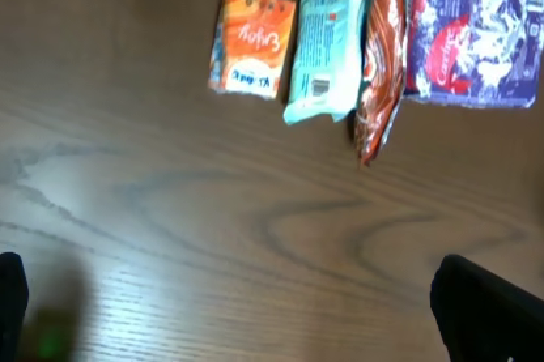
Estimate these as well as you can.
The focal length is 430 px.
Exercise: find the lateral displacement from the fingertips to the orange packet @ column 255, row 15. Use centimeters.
Maybe 2.0 cm right.
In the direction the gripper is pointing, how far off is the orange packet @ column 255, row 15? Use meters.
It's 0.242 m.
